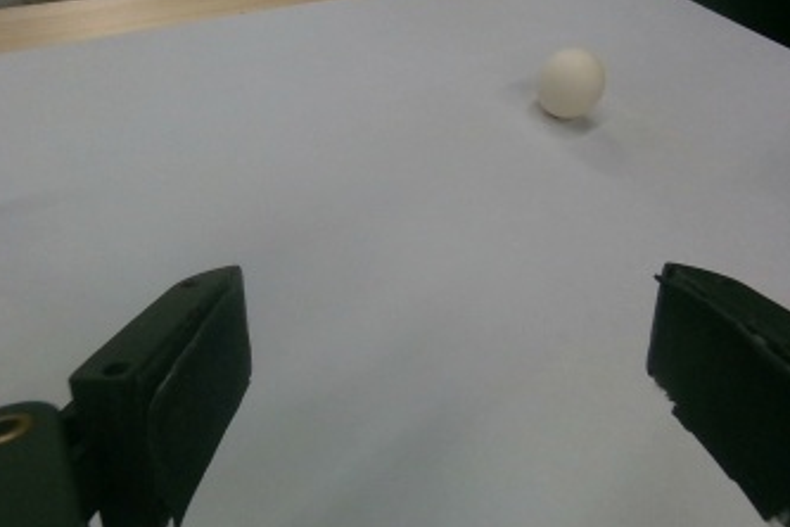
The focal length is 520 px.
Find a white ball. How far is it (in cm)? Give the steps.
Location: (570, 79)
Edge pixels: (571, 51), (571, 117)
Span in the image = 117 − 51 = 66 px
True span ≈ 3.7 cm
Distance from the camera = focal length × true span ÷ span in the image = 520 × 3.7 ÷ 66 = 29.2 cm
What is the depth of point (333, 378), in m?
0.184
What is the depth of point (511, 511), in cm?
16.3
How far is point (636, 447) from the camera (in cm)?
18.3
